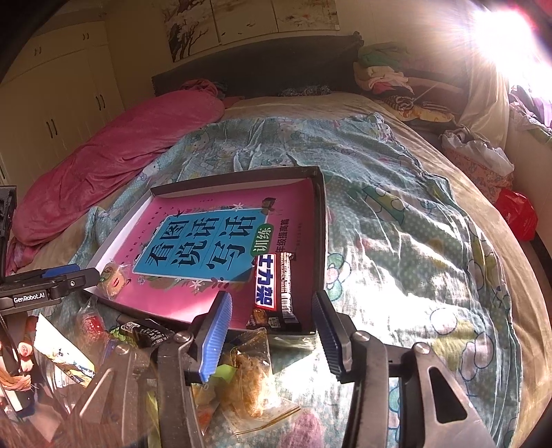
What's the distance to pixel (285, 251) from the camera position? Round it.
~8in
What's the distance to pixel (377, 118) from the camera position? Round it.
~20in
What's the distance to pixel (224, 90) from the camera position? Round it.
~63in
